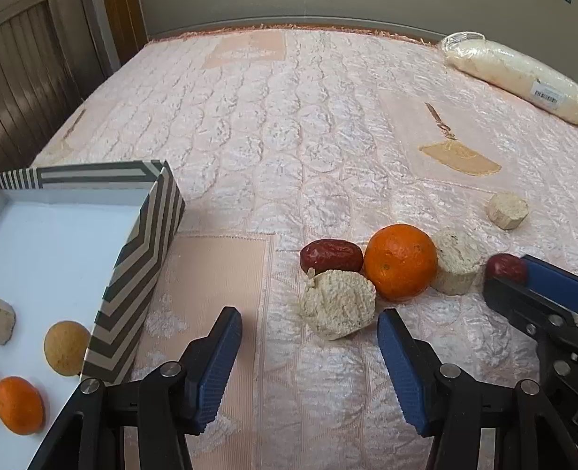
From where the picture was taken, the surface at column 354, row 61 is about 29.4 cm away.
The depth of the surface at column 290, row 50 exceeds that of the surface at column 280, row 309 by 19.0 cm.
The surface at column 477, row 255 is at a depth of 11.9 cm.
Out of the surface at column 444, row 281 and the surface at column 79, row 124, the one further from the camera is the surface at column 79, row 124.
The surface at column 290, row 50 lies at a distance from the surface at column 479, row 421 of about 39.4 cm.
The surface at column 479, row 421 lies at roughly 4.9 cm from the camera.
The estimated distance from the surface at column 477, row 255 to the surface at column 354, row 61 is 28.0 cm.
